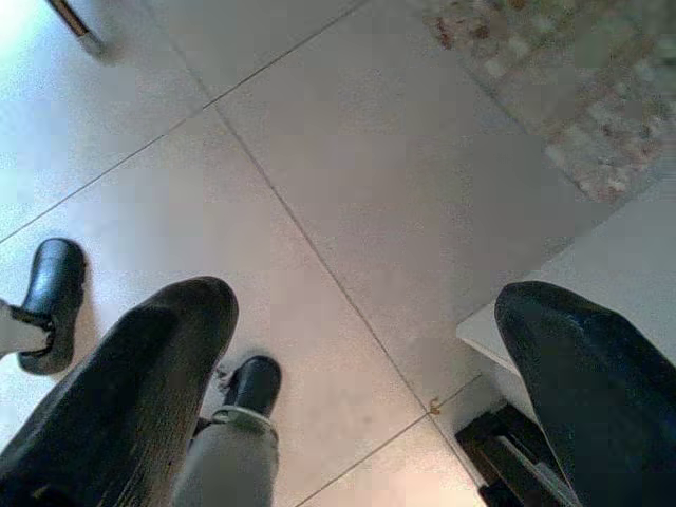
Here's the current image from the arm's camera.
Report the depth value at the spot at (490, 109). 0.674 m
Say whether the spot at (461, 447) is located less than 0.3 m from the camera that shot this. no
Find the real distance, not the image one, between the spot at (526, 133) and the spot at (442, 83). 0.156 m
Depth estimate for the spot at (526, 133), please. 0.677 m
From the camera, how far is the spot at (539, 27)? 0.675 m
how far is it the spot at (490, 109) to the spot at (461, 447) 0.531 m
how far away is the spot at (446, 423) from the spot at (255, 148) 0.516 m
